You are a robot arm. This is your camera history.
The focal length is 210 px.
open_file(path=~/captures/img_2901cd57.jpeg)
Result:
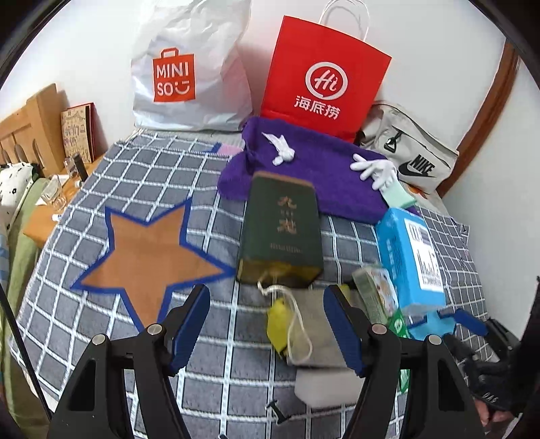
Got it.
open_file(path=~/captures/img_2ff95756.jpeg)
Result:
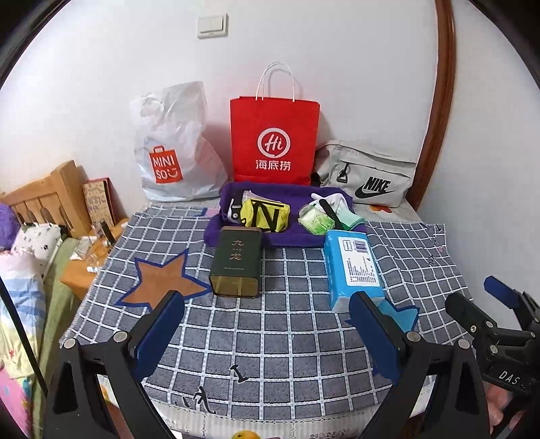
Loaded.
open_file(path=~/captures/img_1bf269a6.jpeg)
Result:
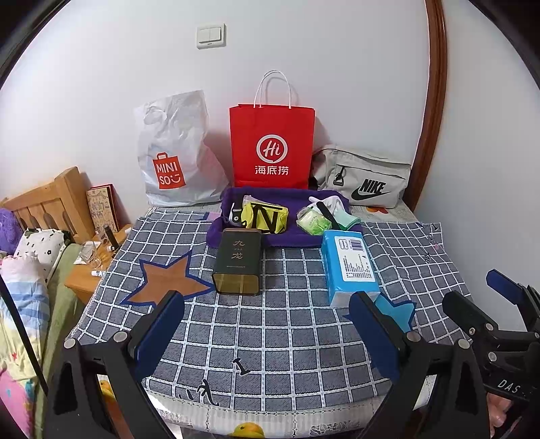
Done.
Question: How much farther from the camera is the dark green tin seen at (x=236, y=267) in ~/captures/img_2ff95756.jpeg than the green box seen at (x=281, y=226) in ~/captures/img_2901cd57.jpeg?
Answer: 12.6 cm

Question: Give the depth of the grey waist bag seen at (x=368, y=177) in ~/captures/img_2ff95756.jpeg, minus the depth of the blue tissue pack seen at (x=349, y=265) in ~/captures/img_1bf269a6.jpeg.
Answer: 18.9 cm

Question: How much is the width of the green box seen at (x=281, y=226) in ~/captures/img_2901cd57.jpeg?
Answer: 7.8 cm

